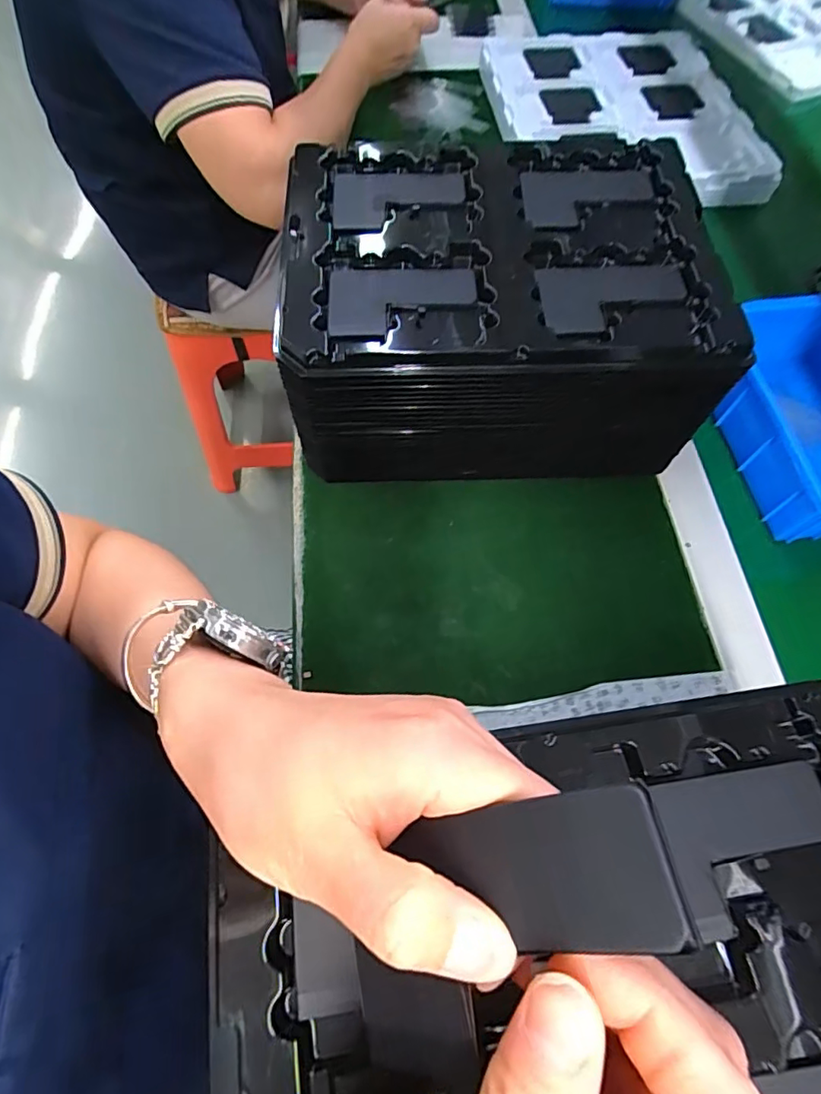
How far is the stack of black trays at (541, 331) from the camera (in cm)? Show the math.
Endpoints: (273, 337), (752, 337)
True size: about 37.2 cm
Size in pixels = 752 - 273 = 479 px
Focal length: about 530 px
Distance = focal length * true size / size in pixels = 530 * 37.2 / 479 = 41.2 cm
